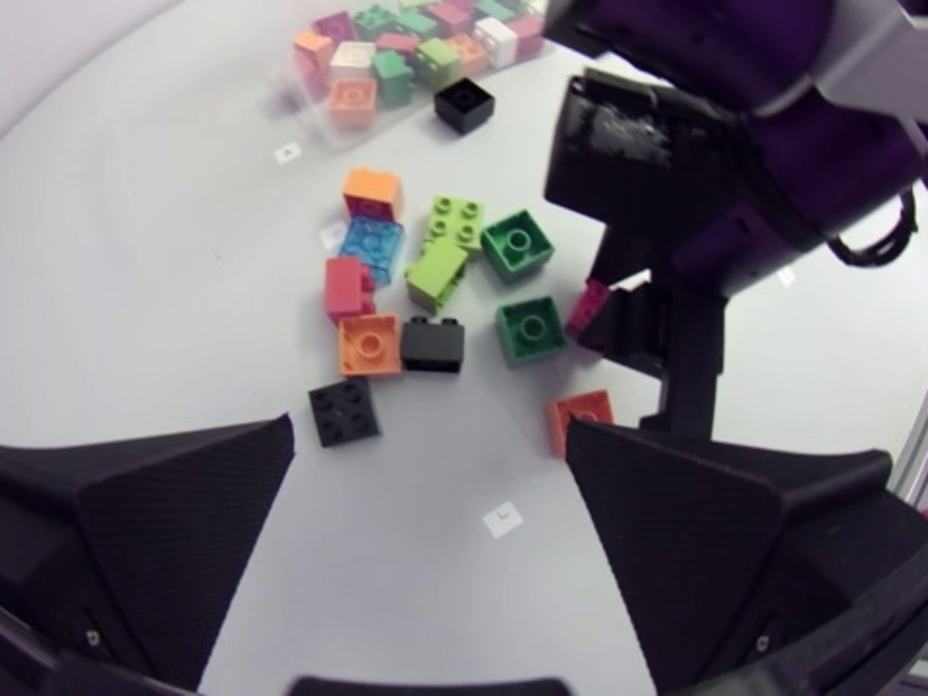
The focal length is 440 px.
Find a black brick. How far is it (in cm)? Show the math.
Location: (345, 410)
Endpoints: (313, 419), (372, 405)
Apparent size = √((372 − 313)² + (419 − 405)²) = 61 px
Real size ≈ 3.2 cm
Distance from the camera = focal length × real size ÷ apparent size = 440 × 3.2 ÷ 61 = 23.1 cm
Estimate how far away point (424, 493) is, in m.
0.225
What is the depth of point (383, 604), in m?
0.206
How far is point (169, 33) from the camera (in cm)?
37.3
